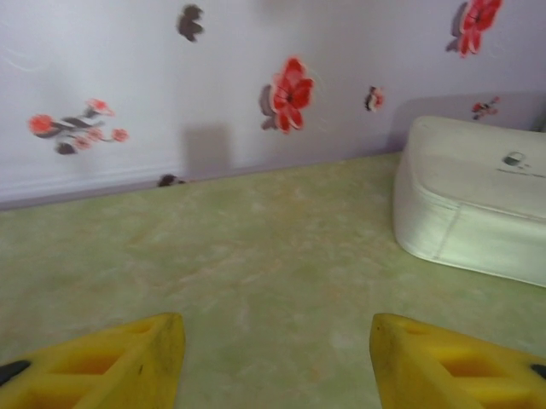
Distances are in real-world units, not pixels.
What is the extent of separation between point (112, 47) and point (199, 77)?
0.111 m

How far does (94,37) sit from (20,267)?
284 millimetres

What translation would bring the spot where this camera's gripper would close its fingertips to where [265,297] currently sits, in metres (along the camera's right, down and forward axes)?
(-0.009, 0.072, 0.267)

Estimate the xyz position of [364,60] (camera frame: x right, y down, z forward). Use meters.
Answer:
(0.144, -0.225, 0.524)

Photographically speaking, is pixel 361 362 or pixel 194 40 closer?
pixel 361 362

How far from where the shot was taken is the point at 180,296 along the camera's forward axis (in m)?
0.360

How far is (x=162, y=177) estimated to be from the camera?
1.757 ft

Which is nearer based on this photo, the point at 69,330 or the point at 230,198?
the point at 69,330

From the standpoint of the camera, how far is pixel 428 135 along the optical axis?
46.8 centimetres

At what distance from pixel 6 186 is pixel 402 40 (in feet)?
2.059

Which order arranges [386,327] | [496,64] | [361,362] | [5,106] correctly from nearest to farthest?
[386,327] < [361,362] < [5,106] < [496,64]

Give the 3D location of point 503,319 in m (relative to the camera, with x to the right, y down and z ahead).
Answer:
(0.244, 0.122, 0.351)

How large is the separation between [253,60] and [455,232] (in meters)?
0.343

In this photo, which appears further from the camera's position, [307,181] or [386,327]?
[307,181]

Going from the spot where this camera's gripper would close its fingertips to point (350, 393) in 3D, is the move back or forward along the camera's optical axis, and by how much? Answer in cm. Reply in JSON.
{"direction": "forward", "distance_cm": 19.3}

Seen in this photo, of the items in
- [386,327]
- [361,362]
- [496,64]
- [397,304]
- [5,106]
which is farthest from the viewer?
[496,64]

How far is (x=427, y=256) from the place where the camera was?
406 mm

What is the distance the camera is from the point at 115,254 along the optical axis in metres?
0.404

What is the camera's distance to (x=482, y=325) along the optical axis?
344 mm

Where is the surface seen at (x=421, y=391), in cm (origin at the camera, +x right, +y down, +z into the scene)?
(2.9, 3.6, 6.4)

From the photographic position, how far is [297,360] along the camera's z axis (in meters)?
0.310

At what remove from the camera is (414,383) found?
0.219ft

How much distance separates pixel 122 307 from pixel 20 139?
27.9 cm

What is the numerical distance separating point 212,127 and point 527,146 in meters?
0.446

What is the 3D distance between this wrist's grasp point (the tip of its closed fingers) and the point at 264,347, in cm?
24.7

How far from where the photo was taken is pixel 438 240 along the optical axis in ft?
1.275

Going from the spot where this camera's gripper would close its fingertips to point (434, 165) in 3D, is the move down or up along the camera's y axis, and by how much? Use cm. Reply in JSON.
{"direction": "up", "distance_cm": 7.7}
